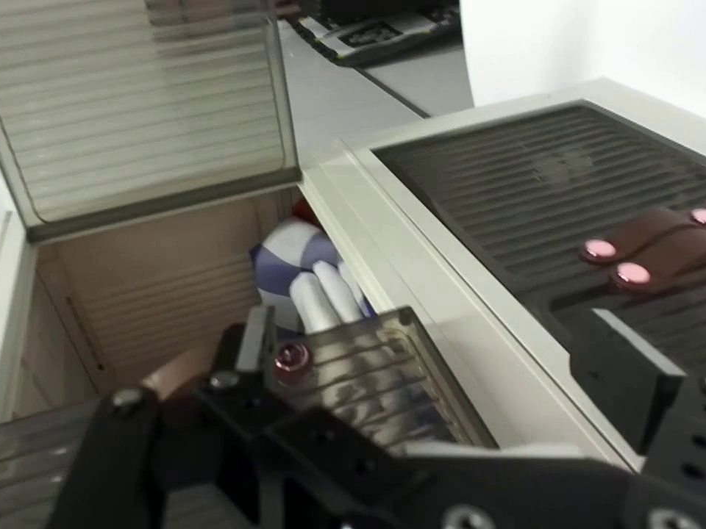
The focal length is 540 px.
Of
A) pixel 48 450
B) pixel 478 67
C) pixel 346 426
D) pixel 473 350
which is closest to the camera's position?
pixel 346 426

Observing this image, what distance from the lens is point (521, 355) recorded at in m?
0.265

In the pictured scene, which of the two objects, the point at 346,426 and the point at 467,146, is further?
the point at 467,146

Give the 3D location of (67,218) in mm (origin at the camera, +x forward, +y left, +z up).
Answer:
(398, 217, 35)

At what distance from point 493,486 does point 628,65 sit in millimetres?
535

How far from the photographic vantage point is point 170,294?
1.666ft

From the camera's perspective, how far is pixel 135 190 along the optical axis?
41.1cm

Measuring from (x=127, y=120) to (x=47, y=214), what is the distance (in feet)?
0.303

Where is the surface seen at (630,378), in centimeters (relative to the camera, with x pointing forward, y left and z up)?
(13.6, -6.8, -2.8)

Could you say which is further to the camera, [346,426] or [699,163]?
[699,163]

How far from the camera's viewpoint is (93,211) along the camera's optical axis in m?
0.404

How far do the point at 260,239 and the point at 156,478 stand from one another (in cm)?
42.1

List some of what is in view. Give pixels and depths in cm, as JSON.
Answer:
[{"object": "blue-and-white checked cloth", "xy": [290, 253], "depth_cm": 46.0}]

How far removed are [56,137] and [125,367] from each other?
0.800ft

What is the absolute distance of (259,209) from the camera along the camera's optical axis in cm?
48.8

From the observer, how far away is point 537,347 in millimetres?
268

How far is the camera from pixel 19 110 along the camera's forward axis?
1.188 ft

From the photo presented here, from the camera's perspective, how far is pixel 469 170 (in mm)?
430
